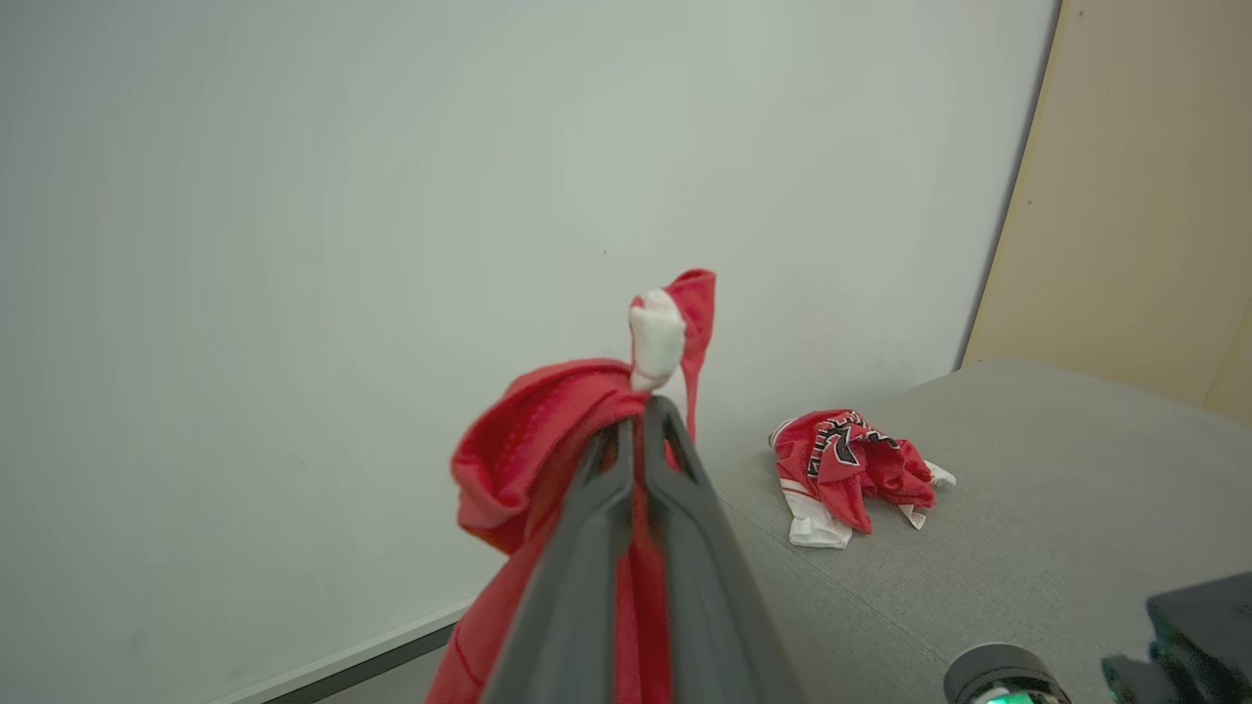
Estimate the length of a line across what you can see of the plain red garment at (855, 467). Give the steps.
Actual span ≈ 10.4 cm
Opposite edges: (828, 511), (878, 431)
Apparent span = √((878 − 828)² + (511 − 431)²) = 94 px
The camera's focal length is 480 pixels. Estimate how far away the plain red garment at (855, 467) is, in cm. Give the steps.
Depth = focal length × actual span ÷ apparent span = 480 × 10.4 ÷ 94 = 53.1 cm
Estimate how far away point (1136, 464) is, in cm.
61.5
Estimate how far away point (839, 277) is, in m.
1.046
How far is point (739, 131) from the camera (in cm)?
76.1
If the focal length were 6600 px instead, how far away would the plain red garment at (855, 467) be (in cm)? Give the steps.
Depth = focal length × actual span ÷ apparent span = 6600 × 10.4 ÷ 94 = 730.2 cm
